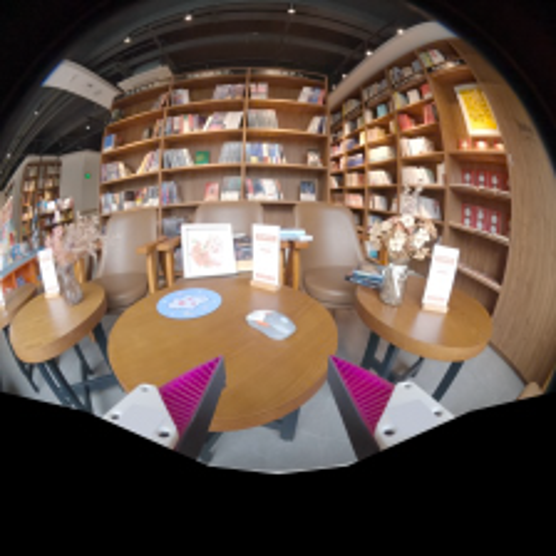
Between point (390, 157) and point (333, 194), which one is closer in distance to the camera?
point (390, 157)

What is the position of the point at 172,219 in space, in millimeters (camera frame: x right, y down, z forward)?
(-1089, -593, 2008)

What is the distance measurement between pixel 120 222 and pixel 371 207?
3176 mm

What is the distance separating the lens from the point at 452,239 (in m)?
1.519

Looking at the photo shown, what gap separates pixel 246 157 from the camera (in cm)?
190.0

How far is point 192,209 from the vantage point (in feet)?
7.304

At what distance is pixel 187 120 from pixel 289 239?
5.879ft

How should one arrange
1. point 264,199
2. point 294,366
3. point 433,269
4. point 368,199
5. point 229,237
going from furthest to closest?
point 368,199 → point 264,199 → point 229,237 → point 433,269 → point 294,366

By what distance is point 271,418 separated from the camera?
0.303m

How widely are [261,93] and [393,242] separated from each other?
2.116 metres

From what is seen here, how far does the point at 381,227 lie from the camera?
57.0cm

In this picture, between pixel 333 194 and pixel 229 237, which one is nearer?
pixel 229 237

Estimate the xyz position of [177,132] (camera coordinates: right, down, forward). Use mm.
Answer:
(-1015, -1458, 1652)

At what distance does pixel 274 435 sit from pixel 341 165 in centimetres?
440.6

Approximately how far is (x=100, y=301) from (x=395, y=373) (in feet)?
4.546

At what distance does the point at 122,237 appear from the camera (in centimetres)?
115.3

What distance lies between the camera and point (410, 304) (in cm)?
63.5

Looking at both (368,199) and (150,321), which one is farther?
(368,199)

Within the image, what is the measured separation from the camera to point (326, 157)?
2027 millimetres

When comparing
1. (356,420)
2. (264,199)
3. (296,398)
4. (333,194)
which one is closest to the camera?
(356,420)

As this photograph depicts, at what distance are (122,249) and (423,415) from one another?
155.4cm

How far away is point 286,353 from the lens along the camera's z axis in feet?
1.402

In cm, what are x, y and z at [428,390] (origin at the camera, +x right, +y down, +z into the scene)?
(77.5, 58.8, 79.2)
